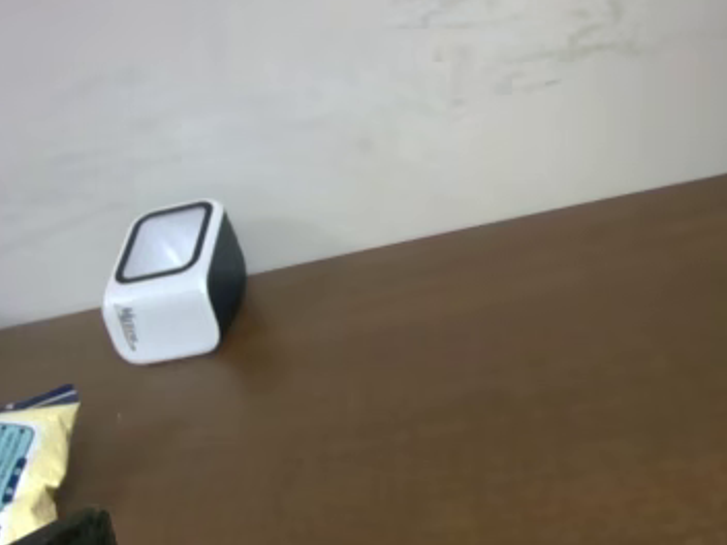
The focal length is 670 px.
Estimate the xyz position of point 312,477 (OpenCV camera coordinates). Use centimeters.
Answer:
(-2.7, 11.6, 37.9)

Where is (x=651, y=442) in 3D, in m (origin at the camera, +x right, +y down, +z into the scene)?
(0.147, 0.087, 0.323)

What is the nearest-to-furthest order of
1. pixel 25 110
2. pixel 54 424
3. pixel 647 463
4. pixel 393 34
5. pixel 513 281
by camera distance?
pixel 647 463 < pixel 54 424 < pixel 513 281 < pixel 393 34 < pixel 25 110

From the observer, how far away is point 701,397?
1.117 feet

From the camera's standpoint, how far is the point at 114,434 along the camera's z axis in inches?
19.00

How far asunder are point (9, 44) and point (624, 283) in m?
0.537

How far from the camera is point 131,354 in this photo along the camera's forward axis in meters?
0.557

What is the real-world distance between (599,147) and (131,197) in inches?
16.99

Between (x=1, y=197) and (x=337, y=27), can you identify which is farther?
(x=1, y=197)

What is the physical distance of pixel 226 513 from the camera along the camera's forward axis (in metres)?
0.375

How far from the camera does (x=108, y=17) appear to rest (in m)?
0.581

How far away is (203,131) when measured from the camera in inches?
24.22

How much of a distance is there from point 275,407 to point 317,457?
6.9cm

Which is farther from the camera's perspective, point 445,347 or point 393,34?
point 393,34

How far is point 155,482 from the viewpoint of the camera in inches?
16.52

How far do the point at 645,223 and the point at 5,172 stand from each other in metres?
0.573

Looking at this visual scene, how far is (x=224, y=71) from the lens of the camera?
1.935 ft

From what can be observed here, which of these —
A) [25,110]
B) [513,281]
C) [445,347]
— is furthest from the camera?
[25,110]

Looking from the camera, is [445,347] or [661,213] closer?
[445,347]

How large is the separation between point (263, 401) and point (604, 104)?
375mm

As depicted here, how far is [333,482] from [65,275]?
442 mm

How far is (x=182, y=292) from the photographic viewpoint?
0.527 meters

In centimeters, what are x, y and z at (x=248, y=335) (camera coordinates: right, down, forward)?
(-9.1, 5.2, 55.7)
